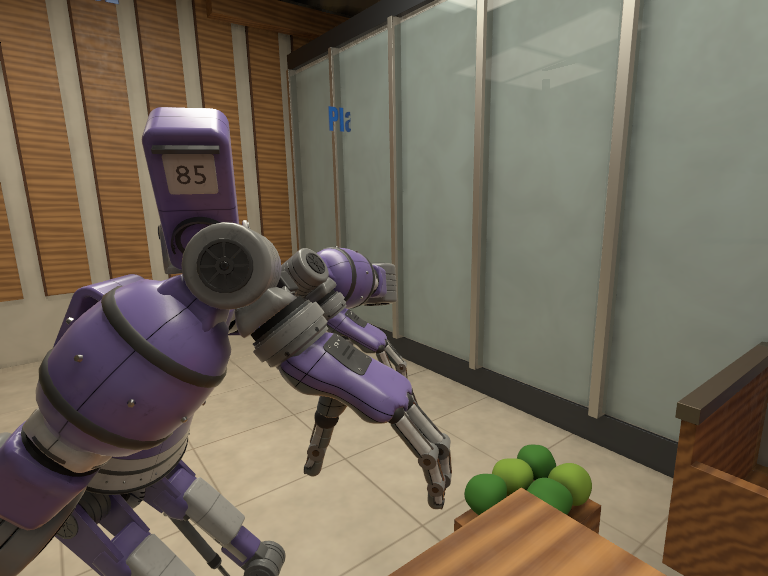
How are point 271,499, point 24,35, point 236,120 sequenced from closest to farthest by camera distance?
1. point 271,499
2. point 24,35
3. point 236,120

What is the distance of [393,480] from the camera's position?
212.9 centimetres

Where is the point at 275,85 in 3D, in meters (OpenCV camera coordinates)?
(-1.121, -2.093, 4.590)

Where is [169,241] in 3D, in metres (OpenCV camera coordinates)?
(-0.359, -0.078, 0.743)

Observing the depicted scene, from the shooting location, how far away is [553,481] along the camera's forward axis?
4.457 ft

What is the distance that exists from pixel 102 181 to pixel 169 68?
1.179m

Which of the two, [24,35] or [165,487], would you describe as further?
[24,35]

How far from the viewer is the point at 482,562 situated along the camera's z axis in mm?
740

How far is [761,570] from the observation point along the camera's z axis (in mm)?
1203

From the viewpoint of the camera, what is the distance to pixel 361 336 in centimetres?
72.0

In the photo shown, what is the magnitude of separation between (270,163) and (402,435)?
4.726 meters

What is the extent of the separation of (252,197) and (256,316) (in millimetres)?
4595

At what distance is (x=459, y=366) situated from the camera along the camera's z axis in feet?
10.336

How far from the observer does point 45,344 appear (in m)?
3.780

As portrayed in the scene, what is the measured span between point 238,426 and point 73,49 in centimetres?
333.1

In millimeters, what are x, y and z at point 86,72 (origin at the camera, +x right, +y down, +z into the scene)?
(-2440, -1767, 3642)

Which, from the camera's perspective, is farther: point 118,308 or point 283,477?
point 283,477

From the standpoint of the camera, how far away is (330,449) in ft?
7.859

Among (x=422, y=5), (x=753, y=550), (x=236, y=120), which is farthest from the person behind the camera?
(x=236, y=120)

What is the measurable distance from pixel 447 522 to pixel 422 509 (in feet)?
0.413

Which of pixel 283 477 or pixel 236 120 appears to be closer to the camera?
pixel 283 477

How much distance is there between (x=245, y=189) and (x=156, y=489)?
3.964 m

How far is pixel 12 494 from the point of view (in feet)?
1.100
